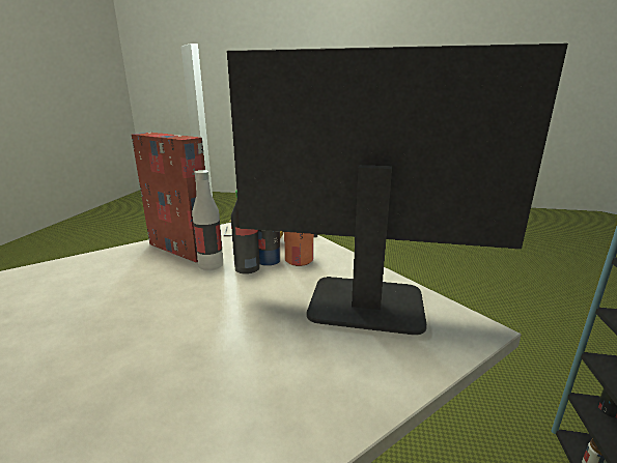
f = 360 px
At what distance from the camera does the bottle at column 206, row 225 appear? -> 32.6 inches
depth from camera for the box at column 169, row 189 -> 34.6 inches
The jar at column 298, row 249 or the spot at pixel column 603, row 327, farther from camera? -> the spot at pixel column 603, row 327
What depth does the camera see the spot at pixel column 458, row 279 at? -> 102.1 inches
How far back from the lens is the spot at pixel column 558, row 49? -> 20.3 inches
Which of these two is further from the camera: the spot at pixel column 130, row 374, the spot at pixel column 158, row 263? -> the spot at pixel column 158, row 263
What's the depth to the spot at pixel column 370, row 325? -> 25.4 inches
Tell me the distance between the camera and the spot at pixel column 607, row 415. -> 49.3 inches
